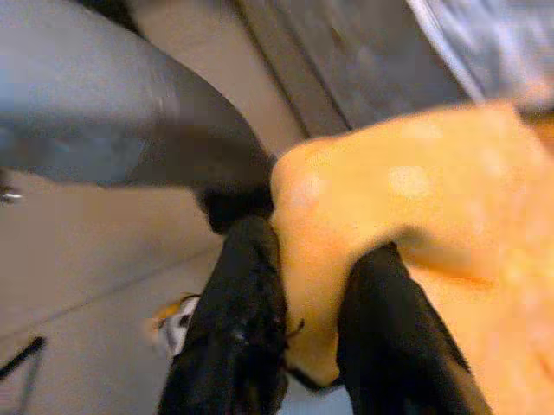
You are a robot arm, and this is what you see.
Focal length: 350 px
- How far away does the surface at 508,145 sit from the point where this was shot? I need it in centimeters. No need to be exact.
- Close to 11 cm.
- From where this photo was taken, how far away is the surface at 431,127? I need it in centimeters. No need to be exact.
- 10 cm from the camera.
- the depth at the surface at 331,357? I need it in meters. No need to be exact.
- 0.08 m from the camera.
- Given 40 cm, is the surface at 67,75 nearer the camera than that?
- yep
